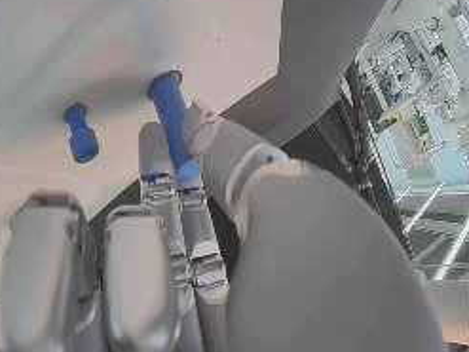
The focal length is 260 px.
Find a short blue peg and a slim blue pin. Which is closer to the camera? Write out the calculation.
Short blue peg: at (82, 130), depth ≈ 10.1 cm
Slim blue pin: at (169, 122), depth ≈ 12.8 cm
Comparison: 10.1 < 12.8
Answer: short blue peg
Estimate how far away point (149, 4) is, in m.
0.09
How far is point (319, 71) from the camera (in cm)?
30.8
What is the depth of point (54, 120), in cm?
10.1
